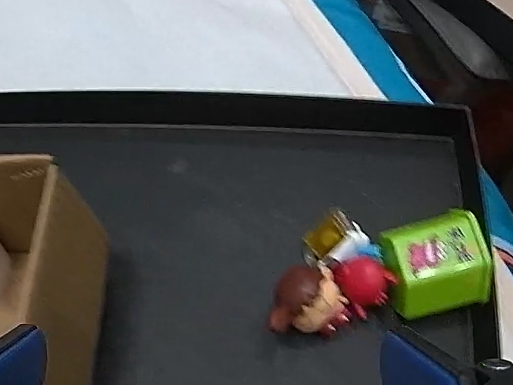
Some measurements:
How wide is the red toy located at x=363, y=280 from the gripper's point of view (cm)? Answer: 2.8 cm
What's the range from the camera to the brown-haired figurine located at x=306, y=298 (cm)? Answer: 28.5 cm
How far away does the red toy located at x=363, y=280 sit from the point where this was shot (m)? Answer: 0.298 m
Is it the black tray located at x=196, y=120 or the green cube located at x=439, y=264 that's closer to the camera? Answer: the green cube
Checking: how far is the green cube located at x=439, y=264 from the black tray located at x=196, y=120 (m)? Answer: 0.189 m
